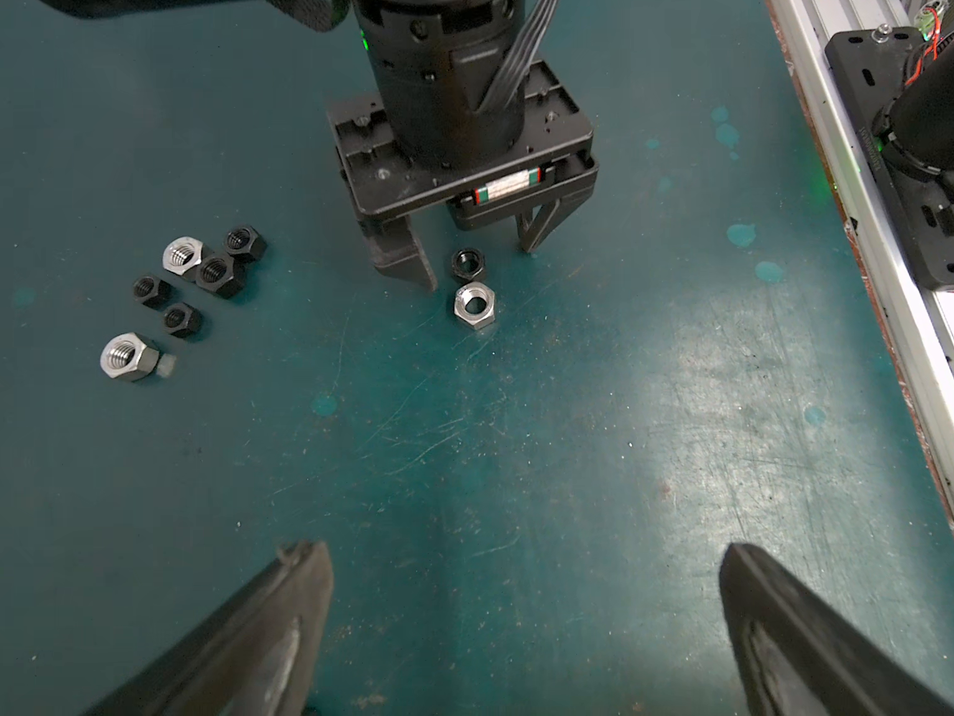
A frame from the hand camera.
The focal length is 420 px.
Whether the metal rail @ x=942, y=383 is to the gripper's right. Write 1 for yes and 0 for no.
1

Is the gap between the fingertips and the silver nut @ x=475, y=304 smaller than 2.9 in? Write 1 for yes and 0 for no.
0

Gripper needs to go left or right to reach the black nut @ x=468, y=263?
Left

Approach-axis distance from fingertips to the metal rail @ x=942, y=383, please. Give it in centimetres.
13.7 cm

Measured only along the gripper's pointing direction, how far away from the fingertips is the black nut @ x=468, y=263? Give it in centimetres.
19.2 cm

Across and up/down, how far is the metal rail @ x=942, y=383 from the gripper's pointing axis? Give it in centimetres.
Right 23.8 cm, down 4.5 cm

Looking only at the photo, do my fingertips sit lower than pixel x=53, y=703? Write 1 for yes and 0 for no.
0

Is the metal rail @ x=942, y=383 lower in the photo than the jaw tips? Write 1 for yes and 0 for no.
0

